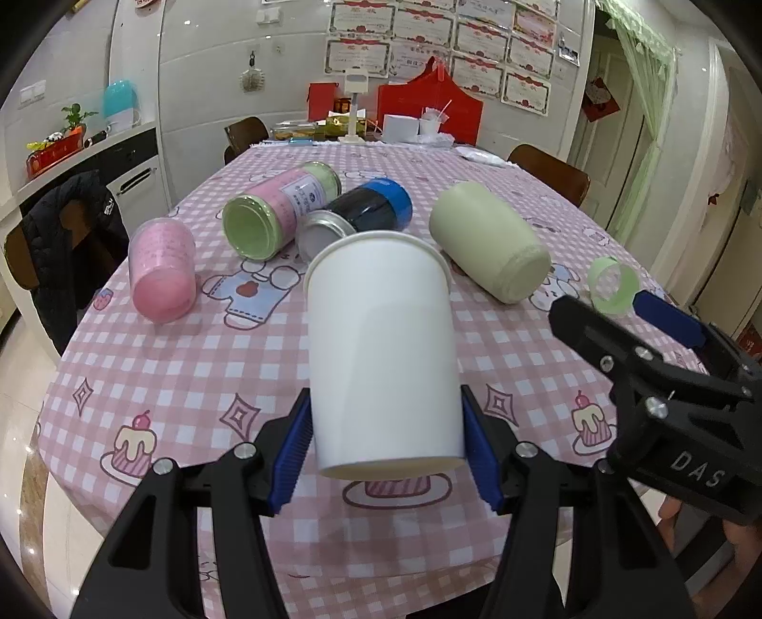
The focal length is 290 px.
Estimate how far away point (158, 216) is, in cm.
106.7
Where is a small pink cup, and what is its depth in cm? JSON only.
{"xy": [162, 248], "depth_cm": 17.1}
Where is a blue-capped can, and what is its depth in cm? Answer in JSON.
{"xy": [376, 205], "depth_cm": 22.4}
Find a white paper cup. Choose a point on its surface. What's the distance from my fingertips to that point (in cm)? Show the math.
Where the fingertips would meet: at (382, 394), depth: about 13.1 cm
White paper cup: at (385, 387), depth: about 8.8 cm
Forward = object depth - fingertip depth = 8.8 - 13.1 = -4.3 cm
Right of the fingertips: about 0.1 cm
Down from the fingertips: about -1.3 cm
Total distance = sqrt(forward^2 + right^2 + down^2) = sqrt((-4.3)^2 + 0.1^2 + (-1.3)^2) = 4.5 cm
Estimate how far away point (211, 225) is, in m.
0.305
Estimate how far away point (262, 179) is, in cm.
43.9
